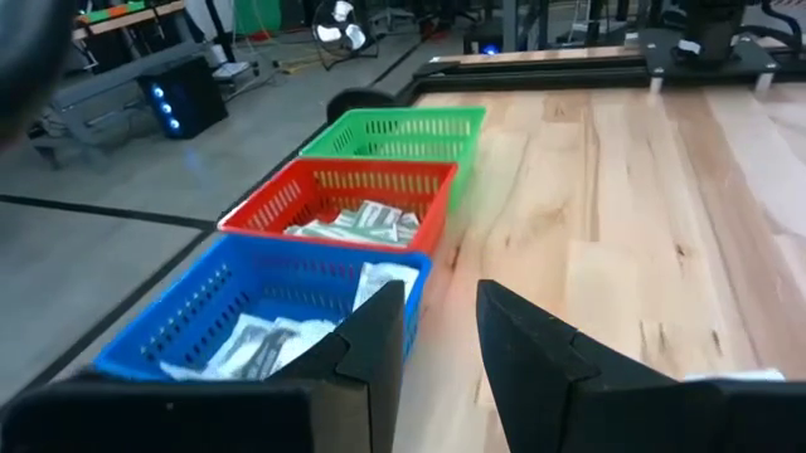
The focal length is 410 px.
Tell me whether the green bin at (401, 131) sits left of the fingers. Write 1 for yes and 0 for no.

1

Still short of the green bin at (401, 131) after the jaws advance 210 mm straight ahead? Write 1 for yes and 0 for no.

1

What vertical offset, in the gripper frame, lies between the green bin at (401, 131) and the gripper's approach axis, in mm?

Up by 5 mm

